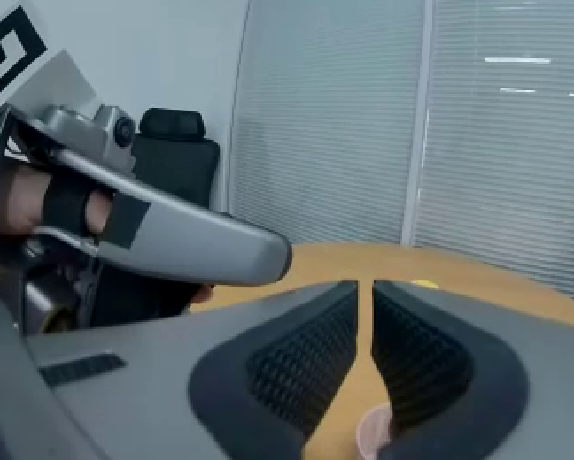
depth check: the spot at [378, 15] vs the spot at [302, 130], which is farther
spot at [302, 130]
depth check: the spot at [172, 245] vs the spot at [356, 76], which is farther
spot at [356, 76]
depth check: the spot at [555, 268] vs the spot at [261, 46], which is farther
spot at [261, 46]
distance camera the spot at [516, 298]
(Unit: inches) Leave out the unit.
21.9
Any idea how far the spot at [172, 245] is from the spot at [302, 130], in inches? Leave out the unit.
45.9
